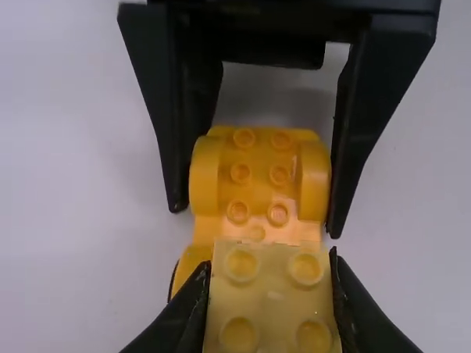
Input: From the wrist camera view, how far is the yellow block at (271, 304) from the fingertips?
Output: 0.6 inches
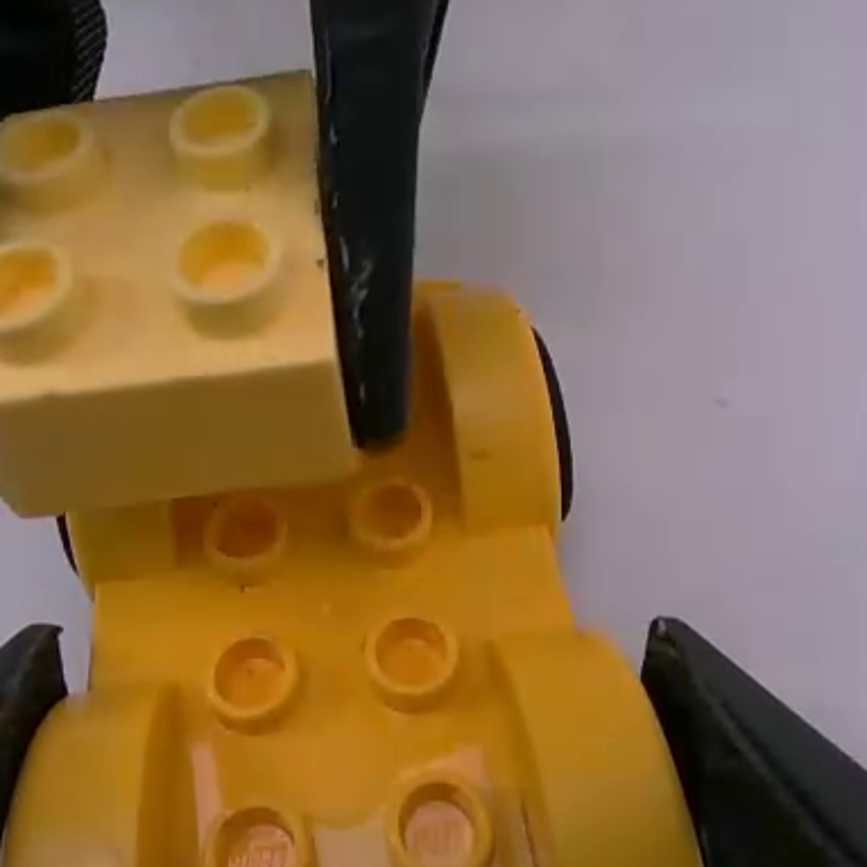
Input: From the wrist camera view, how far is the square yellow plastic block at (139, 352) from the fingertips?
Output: 1.8 inches
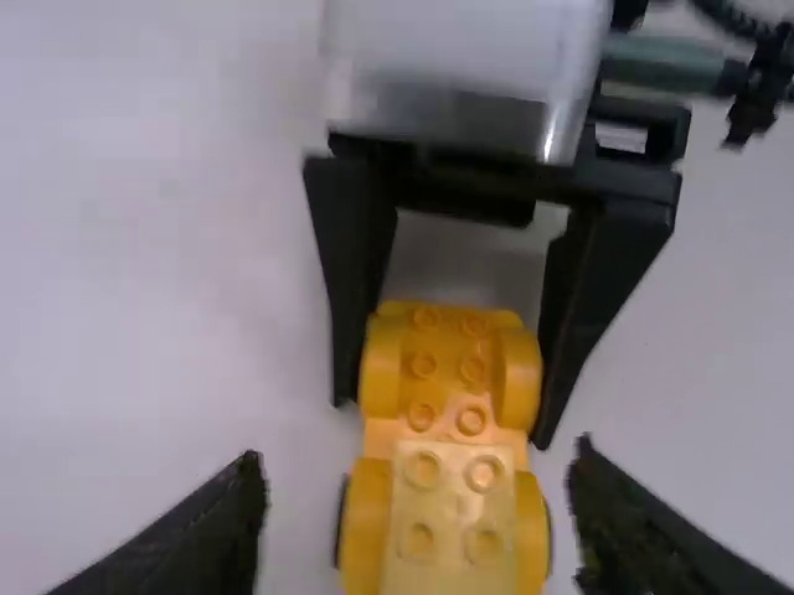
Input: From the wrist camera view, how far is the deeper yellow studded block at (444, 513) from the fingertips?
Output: 1.3 inches
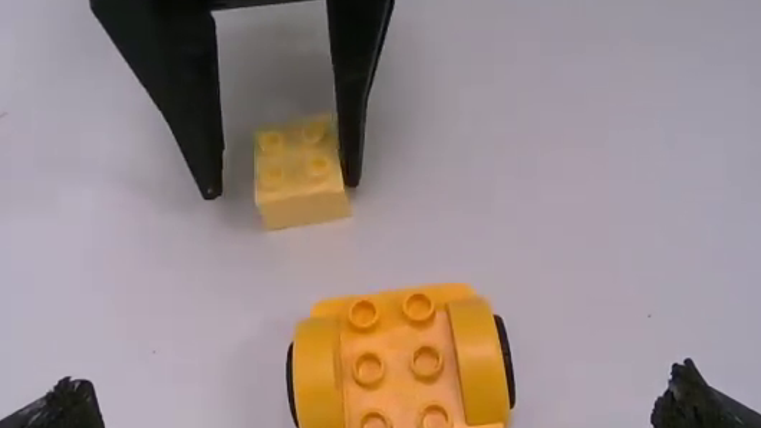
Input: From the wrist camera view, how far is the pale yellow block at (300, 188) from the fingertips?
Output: 4.5 inches
